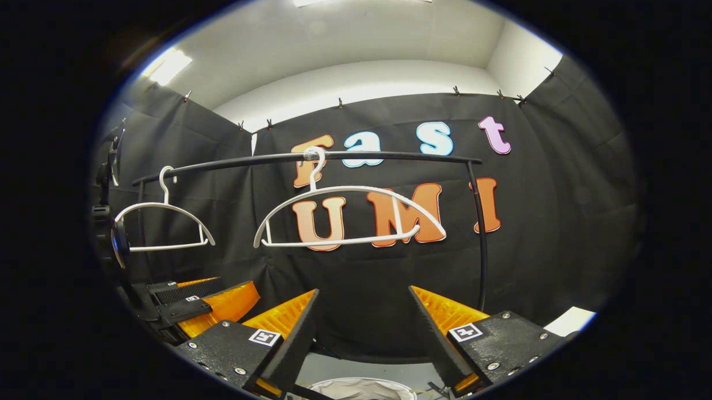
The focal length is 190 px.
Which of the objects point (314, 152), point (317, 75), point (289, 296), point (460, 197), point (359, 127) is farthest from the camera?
point (317, 75)

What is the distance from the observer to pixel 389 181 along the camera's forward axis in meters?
0.89

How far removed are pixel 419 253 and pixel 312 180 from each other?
653mm

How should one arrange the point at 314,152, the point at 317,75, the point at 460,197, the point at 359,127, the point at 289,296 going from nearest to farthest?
the point at 314,152 < the point at 460,197 < the point at 289,296 < the point at 359,127 < the point at 317,75

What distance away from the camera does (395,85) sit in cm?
123.3

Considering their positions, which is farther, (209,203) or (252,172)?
(252,172)

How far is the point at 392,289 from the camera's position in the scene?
769mm

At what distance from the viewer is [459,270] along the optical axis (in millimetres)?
697

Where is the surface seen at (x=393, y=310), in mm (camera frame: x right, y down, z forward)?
(183, 629, 751)

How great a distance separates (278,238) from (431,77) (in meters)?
1.82

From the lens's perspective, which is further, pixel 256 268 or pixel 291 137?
pixel 291 137

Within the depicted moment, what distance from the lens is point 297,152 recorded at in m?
1.14

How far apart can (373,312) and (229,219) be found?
3.189ft

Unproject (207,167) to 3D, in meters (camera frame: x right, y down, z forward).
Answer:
(-0.305, -0.078, 0.279)

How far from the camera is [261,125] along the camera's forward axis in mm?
1302

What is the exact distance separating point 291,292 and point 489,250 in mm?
1120

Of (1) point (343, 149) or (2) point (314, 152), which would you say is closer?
(2) point (314, 152)

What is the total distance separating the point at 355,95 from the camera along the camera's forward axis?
117.1cm

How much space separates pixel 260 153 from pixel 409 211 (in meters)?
1.10

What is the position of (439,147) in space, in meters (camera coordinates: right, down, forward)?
(0.452, -0.324, 0.889)

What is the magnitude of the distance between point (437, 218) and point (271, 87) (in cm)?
224.3

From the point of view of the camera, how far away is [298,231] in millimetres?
984

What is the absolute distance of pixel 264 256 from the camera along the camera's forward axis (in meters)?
0.97
